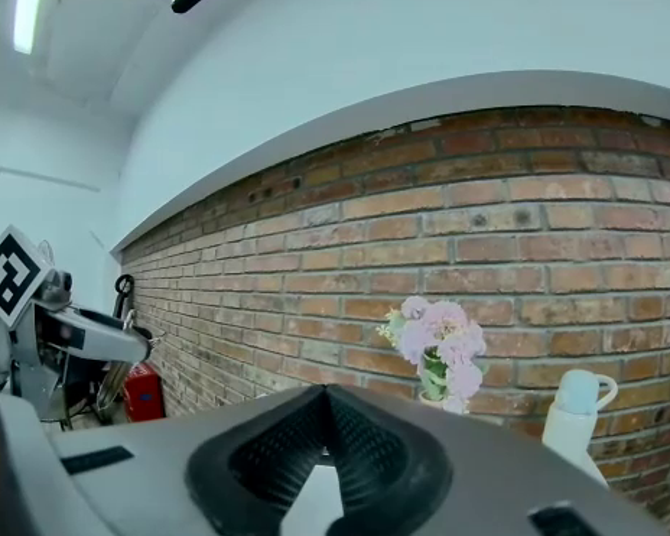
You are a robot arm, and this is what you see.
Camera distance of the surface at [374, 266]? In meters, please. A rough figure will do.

Relative to the camera, the surface at [374, 266] sits at a depth of 0.47 m.

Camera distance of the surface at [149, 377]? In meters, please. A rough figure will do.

Relative to the camera, the surface at [149, 377] sits at a depth of 0.95 m.

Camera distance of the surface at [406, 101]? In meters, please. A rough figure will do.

Relative to the camera, the surface at [406, 101] sits at a depth of 0.35 m.

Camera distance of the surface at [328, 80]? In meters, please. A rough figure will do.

Relative to the camera, the surface at [328, 80] sits at a depth of 0.40 m.

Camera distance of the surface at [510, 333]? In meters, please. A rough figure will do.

Relative to the camera, the surface at [510, 333] sits at a depth of 0.33 m.

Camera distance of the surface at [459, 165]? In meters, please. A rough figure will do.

Relative to the camera, the surface at [459, 165] sits at a depth of 0.40 m.

